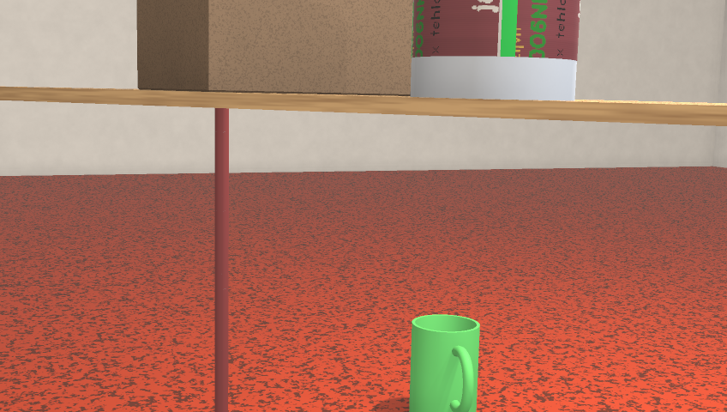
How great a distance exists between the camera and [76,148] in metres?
3.036

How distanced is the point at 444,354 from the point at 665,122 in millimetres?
567

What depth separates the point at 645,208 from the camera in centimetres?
249.7

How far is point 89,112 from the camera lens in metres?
3.037

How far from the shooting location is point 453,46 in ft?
1.022

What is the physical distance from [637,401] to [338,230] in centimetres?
112.7

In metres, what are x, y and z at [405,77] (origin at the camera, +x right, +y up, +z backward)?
(0.020, 0.060, -0.403)

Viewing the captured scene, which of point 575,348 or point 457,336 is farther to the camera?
point 575,348

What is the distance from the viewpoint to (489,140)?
3.656m

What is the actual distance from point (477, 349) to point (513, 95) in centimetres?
55.0

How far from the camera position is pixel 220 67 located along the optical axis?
358mm

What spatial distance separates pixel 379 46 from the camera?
1.292 feet

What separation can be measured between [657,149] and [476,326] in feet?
11.242

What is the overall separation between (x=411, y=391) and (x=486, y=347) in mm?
268

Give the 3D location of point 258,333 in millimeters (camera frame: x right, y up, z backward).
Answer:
(-136, -165, -1123)

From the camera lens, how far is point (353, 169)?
3.440m

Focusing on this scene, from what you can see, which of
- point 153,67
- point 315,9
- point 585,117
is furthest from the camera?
point 153,67

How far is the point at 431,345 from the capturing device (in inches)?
31.97

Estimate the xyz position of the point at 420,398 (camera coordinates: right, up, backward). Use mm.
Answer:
(54, -183, -825)

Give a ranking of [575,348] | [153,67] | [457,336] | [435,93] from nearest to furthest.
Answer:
1. [435,93]
2. [153,67]
3. [457,336]
4. [575,348]

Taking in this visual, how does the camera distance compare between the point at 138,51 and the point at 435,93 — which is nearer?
the point at 435,93

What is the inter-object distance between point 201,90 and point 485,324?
34.84 inches
